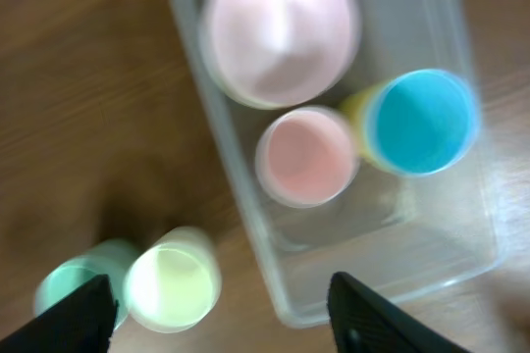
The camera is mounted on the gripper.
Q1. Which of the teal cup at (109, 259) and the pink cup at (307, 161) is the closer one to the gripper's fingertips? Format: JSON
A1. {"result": "pink cup"}

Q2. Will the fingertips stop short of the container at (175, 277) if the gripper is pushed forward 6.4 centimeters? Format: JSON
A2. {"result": true}

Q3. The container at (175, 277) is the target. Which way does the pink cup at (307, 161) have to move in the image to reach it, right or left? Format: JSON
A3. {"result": "left"}

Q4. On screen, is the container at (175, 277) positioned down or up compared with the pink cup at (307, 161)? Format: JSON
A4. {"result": "down"}

